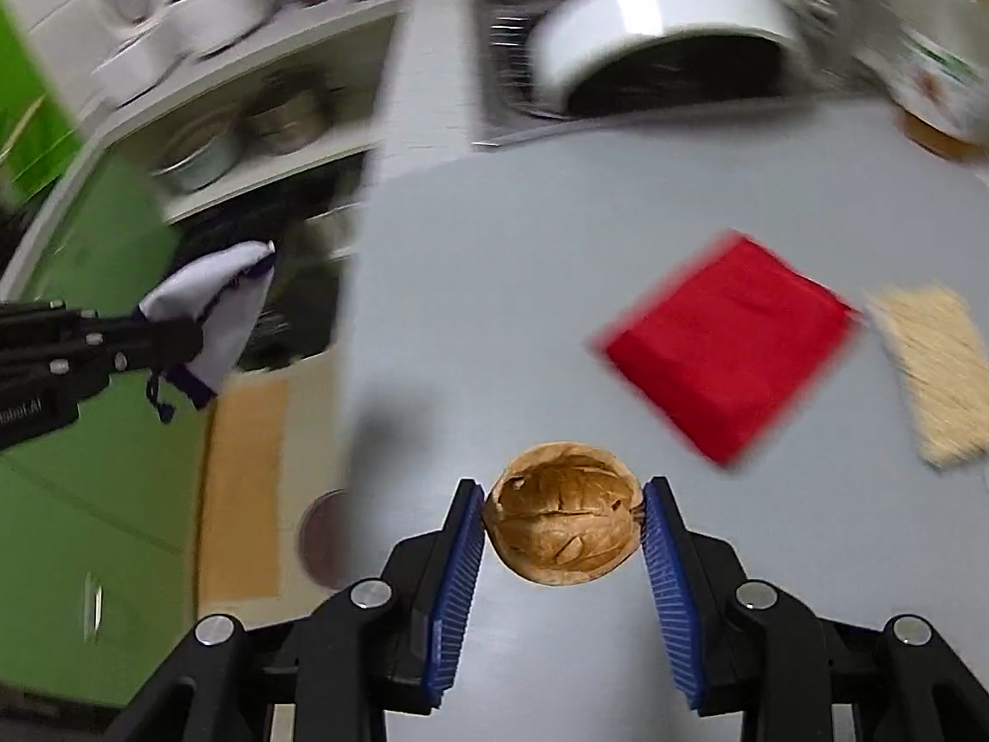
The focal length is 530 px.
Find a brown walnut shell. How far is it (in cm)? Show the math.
Position in the image: (564, 524)
Edge pixels: (563, 442), (563, 586)
Size in the image = 586 − 442 = 144 px
True size ≈ 3.5 cm
Depth = focal length × true size ÷ size in the image = 530 × 3.5 ÷ 144 = 12.9 cm
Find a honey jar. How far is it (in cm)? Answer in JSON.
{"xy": [962, 63], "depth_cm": 26.3}
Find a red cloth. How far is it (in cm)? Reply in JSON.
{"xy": [724, 354], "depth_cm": 26.4}
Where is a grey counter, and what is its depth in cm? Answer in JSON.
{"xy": [559, 713], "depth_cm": 19.1}
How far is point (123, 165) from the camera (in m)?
0.967
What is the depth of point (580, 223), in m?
0.336
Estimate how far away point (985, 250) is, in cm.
28.7
